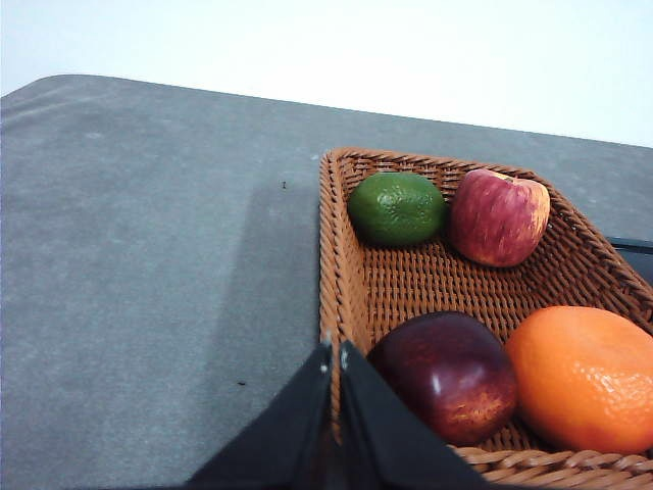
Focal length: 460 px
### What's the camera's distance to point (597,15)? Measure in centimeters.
65.8cm

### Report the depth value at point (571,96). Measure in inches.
28.4in

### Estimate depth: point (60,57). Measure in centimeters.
66.5cm

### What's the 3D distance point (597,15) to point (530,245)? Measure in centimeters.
50.6cm

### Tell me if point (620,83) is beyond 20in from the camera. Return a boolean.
true

